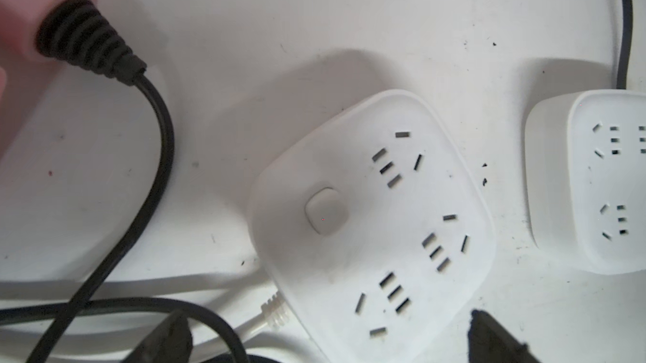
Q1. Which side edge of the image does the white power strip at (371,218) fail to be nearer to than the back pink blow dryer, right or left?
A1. left

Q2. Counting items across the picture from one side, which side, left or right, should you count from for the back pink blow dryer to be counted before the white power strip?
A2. left

